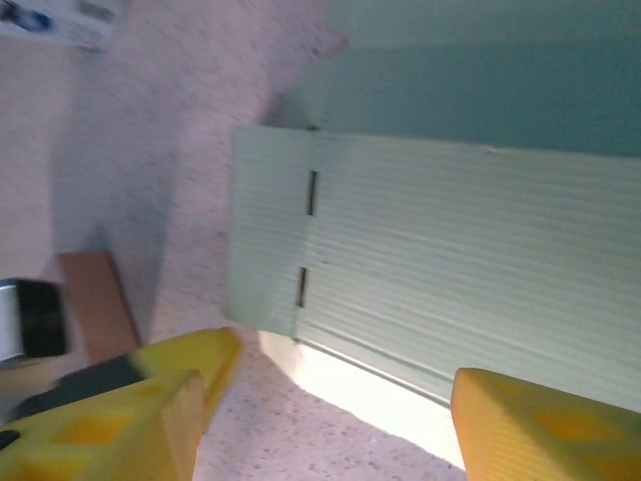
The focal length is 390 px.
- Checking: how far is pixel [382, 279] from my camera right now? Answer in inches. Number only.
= 6.5
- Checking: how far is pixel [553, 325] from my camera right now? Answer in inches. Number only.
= 5.2
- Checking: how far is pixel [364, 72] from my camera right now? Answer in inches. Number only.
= 7.3
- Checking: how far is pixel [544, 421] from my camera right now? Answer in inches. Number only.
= 2.8
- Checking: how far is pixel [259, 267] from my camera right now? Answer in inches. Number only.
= 7.7
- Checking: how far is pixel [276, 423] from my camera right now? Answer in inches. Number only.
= 9.4
